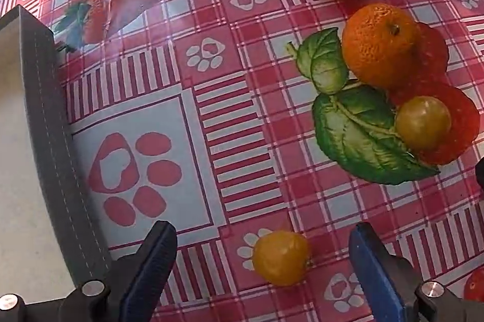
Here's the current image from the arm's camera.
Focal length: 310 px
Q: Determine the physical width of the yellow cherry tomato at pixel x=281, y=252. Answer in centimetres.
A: Approximately 2.1cm.
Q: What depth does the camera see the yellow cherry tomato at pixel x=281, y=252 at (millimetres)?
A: Approximately 109mm.
